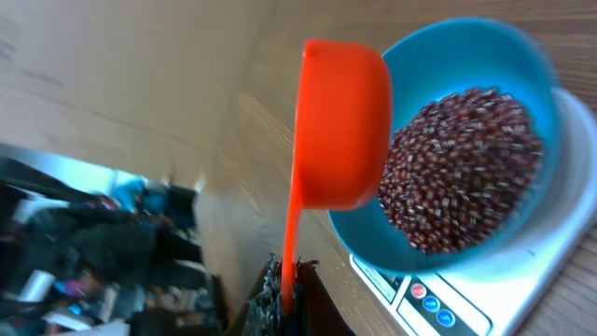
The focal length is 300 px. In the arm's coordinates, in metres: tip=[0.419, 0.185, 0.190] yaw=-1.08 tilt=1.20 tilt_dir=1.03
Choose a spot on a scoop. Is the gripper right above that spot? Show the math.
Scoop: at (342, 122)
Going straight down, the gripper lands at: (523, 303)
Offset right in the image ~ 0.028 m (measured parallel to the ground, though from here the point appears left of the landing spot)
Offset up in the image ~ 0.042 m
Image right, in the arm's axes = (cos(yaw), sin(yaw)) = (cos(-1.08), sin(-1.08)) = (0.471, -0.882)
Image up, in the arm's axes = (-sin(yaw), cos(yaw)) = (0.882, 0.471)
Move = offset right * image right + offset up * image up = 0.028 * (0.471, -0.882) + 0.042 * (0.882, 0.471) = (0.050, -0.005) m
Target = tip + move = (0.419, 0.185) + (0.050, -0.005) = (0.469, 0.180) m
Distance to move = sqrt(0.050**2 + (-0.005)**2) = 0.050 m
Lined up (within 0.02 m)? 0.050 >= 0.02, so no
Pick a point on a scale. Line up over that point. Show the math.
Scale: at (473, 299)
Going straight down, the gripper lands at: (523, 303)
Offset right in the image ~ -0.030 m
Offset up in the image ~ 0.005 m
Image right, in the arm's axes = (cos(yaw), sin(yaw)) = (cos(-1.08), sin(-1.08)) = (0.471, -0.882)
Image up, in the arm's axes = (-sin(yaw), cos(yaw)) = (0.882, 0.471)
Move = offset right * image right + offset up * image up = -0.030 * (0.471, -0.882) + 0.005 * (0.882, 0.471) = (-0.010, 0.029) m
Target = tip + move = (0.419, 0.185) + (-0.010, 0.029) = (0.409, 0.214) m
Distance to move = sqrt((-0.010)**2 + 0.029**2) = 0.031 m
Lined up before the move (within 0.02 m)? 0.031 >= 0.02, so no
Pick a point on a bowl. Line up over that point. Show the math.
Bowl: at (467, 52)
Going straight down, the gripper lands at: (523, 303)
Offset right in the image ~ 0.035 m (measured parallel to the ground, though from here the point appears left of the landing spot)
Offset up in the image ~ 0.154 m
Image right, in the arm's axes = (cos(yaw), sin(yaw)) = (cos(-1.08), sin(-1.08)) = (0.471, -0.882)
Image up, in the arm's axes = (-sin(yaw), cos(yaw)) = (0.882, 0.471)
Move = offset right * image right + offset up * image up = 0.035 * (0.471, -0.882) + 0.154 * (0.882, 0.471) = (0.152, 0.042) m
Target = tip + move = (0.419, 0.185) + (0.152, 0.042) = (0.571, 0.227) m
Distance to move = sqrt(0.152**2 + 0.042**2) = 0.158 m
Lined up before the move (within 0.02 m)? 0.158 >= 0.02, so no
